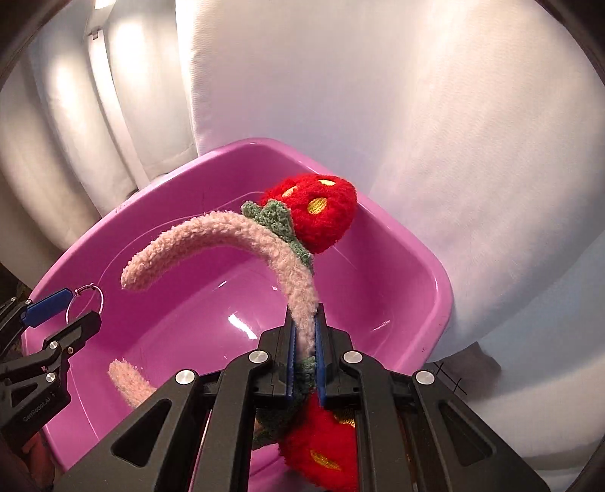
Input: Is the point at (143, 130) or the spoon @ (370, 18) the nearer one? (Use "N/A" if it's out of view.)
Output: N/A
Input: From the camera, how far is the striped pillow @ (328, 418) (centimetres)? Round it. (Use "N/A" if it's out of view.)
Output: N/A
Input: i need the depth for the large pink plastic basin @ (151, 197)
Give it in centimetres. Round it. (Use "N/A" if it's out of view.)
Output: 17 cm
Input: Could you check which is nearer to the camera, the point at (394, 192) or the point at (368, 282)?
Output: the point at (394, 192)
